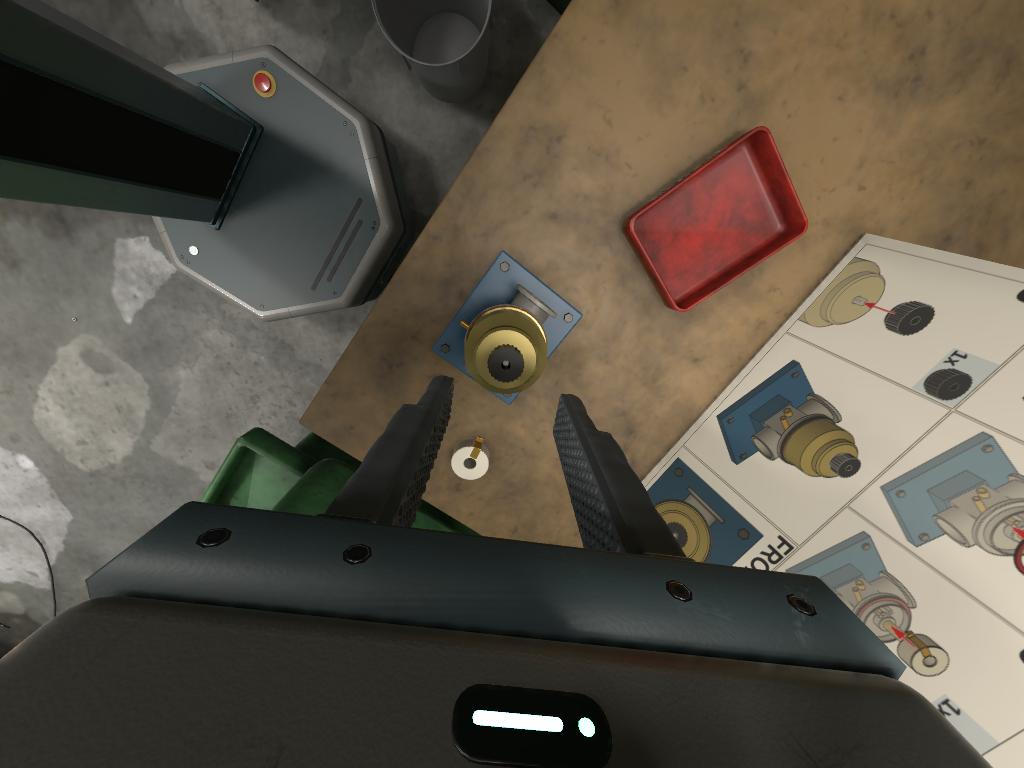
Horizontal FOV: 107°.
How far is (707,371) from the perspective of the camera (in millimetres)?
403

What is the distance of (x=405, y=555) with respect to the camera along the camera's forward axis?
68mm

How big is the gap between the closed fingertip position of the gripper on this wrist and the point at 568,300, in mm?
203

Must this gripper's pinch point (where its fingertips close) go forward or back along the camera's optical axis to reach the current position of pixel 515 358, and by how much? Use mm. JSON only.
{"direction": "forward", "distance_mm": 55}

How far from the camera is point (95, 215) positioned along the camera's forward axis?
1.110 metres

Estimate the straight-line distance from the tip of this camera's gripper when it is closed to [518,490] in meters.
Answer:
0.264

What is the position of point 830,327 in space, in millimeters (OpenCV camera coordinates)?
(296, -52, 354)

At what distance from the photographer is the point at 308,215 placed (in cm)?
88.0

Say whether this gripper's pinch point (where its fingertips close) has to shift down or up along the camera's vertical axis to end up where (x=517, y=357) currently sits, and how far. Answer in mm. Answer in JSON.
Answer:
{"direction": "up", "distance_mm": 30}

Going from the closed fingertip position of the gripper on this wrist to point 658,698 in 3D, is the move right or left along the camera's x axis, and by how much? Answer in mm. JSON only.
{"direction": "right", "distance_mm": 23}

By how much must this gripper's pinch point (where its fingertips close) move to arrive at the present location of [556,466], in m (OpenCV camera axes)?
(0.055, 0.083, 0.229)

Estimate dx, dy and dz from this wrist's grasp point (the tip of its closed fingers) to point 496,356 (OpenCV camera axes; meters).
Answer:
(-0.007, -0.031, 0.054)

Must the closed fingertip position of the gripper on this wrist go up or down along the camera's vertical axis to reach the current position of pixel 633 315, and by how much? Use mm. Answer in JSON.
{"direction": "up", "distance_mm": 81}

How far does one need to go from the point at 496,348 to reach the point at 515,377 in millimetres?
24

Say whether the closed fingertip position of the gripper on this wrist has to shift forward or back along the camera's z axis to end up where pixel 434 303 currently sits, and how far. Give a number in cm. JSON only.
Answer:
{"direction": "forward", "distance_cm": 16.9}

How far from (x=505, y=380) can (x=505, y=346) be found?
0.078ft

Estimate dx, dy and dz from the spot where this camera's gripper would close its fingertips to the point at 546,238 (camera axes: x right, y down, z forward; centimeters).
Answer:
(3.7, -14.9, 15.1)

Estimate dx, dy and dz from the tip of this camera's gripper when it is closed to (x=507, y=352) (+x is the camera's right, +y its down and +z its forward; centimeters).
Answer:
(0.1, -3.3, 5.3)

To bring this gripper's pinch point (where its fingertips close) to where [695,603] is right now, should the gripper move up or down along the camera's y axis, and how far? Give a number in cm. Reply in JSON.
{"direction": "down", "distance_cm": 2.7}

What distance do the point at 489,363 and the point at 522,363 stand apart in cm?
2.3
